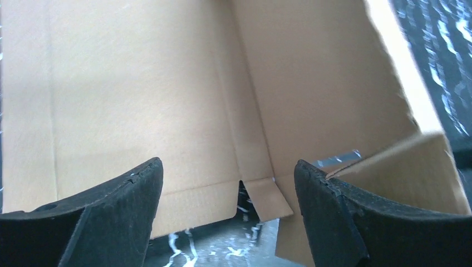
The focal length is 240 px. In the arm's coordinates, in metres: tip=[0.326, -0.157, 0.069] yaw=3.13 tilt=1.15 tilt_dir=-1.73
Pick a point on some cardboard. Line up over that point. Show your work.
Cardboard: pixel (236, 87)
Spot straight below the gripper: (207, 173)
Offset right in the image: about 0.027 m
Offset up in the image: about 0.081 m
Image right, in the arm's axes = (cos(yaw), sin(yaw)) = (cos(3.13), sin(3.13)) = (-1.000, 0.012)
Image up, in the arm's axes = (-sin(yaw), cos(yaw)) = (-0.012, -1.000)
Move = offset right * image right + offset up * image up = 0.027 * (-1.000, 0.012) + 0.081 * (-0.012, -1.000) = (-0.028, -0.081) m
Target = tip + move = (0.326, -0.157) + (-0.028, -0.081) = (0.298, -0.238) m
Length of the move = sqrt((-0.028)^2 + (-0.081)^2) = 0.086 m
Lined up before the move (within 0.02 m)? 0.086 >= 0.02, so no
